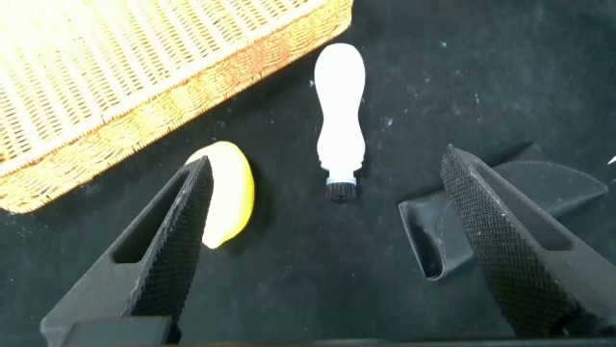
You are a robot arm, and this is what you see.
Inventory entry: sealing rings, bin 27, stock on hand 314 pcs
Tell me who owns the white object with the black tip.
I can't tell who owns it from the photo.
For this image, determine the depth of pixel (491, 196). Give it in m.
0.091
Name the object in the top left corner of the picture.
A woven wicker basket.
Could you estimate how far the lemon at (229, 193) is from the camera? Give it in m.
0.246
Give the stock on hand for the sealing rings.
314 pcs
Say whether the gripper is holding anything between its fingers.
No, it's empty.
